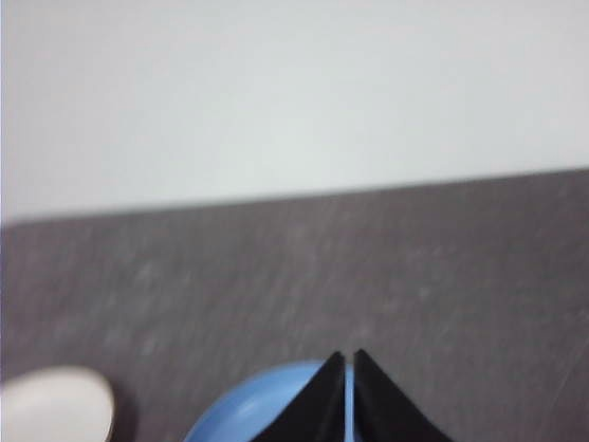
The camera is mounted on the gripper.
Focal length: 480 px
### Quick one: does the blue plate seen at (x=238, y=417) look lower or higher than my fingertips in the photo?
The blue plate seen at (x=238, y=417) is lower in the photo.

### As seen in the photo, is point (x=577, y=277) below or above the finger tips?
Point (x=577, y=277) appears above the finger tips in the photo.

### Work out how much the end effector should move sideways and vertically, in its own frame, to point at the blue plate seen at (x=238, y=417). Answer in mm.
Move 100 millimeters left and 228 millimeters down.

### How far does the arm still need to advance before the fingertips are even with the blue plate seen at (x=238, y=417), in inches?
9.9 inches along the approach axis.

